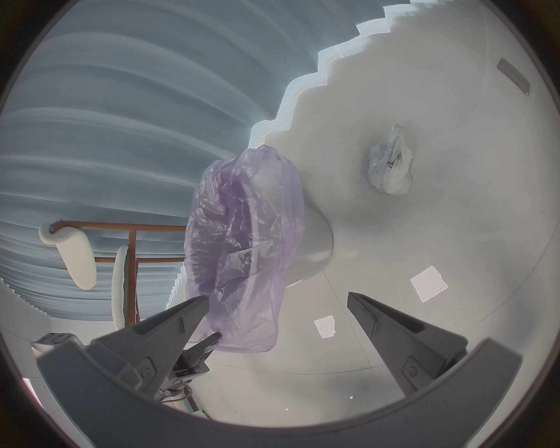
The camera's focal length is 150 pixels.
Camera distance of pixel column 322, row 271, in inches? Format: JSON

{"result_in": 13.0}

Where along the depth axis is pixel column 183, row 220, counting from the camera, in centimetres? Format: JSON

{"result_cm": 72.5}

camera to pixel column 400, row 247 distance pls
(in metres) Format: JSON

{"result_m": 0.226}

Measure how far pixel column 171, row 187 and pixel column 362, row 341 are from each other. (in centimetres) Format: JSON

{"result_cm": 84.7}

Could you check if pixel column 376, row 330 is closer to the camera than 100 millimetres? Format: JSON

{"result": true}

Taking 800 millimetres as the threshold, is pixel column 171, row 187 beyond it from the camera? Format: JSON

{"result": false}

